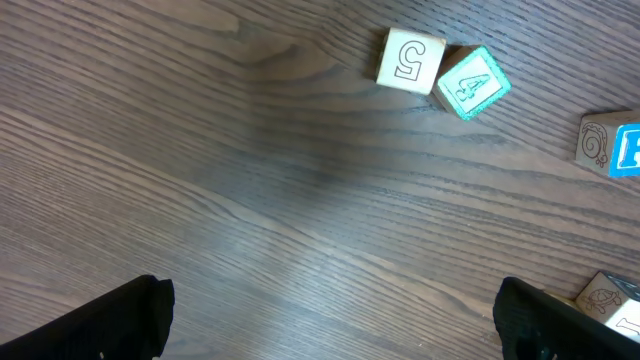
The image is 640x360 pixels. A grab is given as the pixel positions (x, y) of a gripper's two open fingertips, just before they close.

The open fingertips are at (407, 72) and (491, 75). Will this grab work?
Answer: No

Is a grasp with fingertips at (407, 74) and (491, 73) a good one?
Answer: No

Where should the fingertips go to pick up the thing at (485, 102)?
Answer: [[421, 116], [470, 24]]

